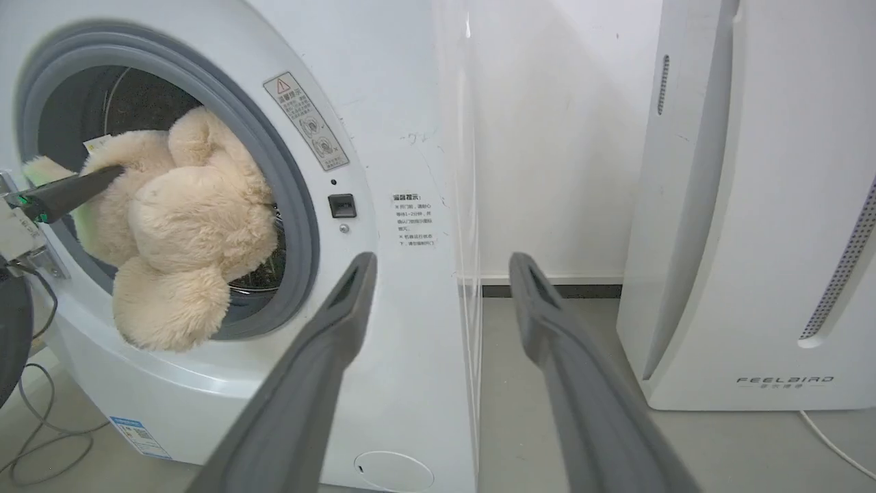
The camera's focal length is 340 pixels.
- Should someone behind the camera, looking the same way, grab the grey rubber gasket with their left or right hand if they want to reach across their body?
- Right
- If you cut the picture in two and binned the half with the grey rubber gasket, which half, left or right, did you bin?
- Left
